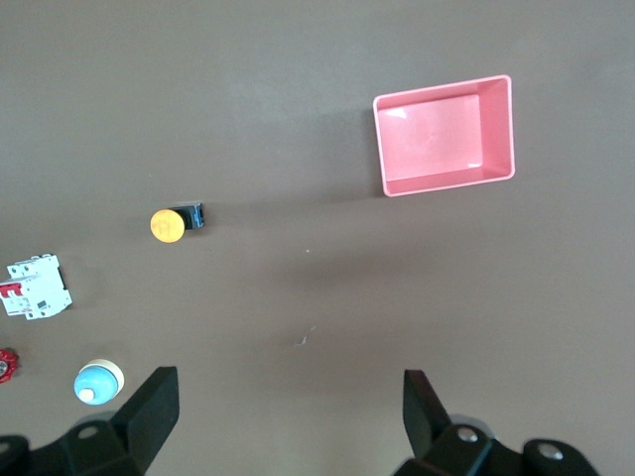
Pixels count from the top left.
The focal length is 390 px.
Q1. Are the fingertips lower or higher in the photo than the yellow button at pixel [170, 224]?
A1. In the photo, the fingertips appear lower than the yellow button at pixel [170, 224].

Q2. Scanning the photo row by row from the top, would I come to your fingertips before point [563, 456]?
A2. Yes.

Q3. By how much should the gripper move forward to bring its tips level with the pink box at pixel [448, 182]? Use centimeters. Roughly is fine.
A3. About 29cm, forward only.

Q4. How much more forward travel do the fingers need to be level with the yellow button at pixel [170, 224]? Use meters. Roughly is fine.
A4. 0.28m.

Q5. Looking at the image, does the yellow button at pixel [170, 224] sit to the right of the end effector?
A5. no

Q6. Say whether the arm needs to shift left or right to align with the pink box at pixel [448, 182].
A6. Right for the pink box at pixel [448, 182].

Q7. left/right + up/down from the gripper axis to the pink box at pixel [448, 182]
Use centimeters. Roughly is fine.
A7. You'd move 16cm to the right and 9cm up.

